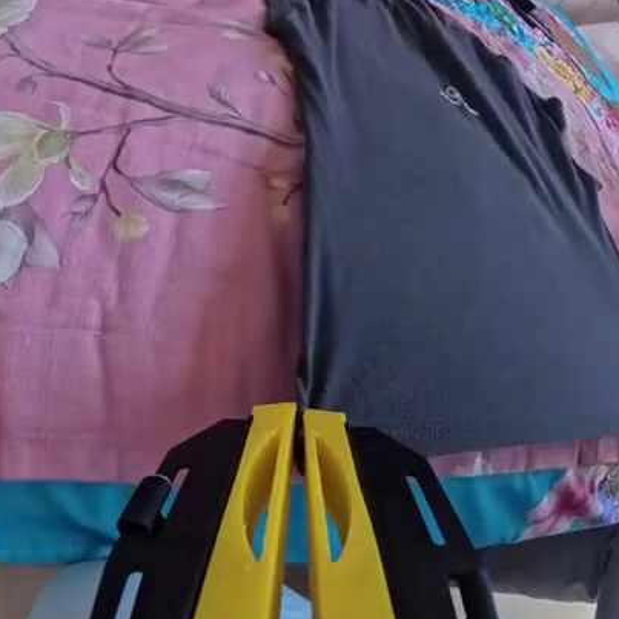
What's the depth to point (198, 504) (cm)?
Roughly 8.0 cm from the viewpoint.
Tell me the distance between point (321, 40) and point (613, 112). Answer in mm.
It comes to 1182 mm.
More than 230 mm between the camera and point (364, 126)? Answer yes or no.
Yes
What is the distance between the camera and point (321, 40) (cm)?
The camera is 41.4 cm from point (321, 40).
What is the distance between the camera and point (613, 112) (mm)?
1088 mm from the camera.
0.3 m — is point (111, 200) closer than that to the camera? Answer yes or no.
Yes
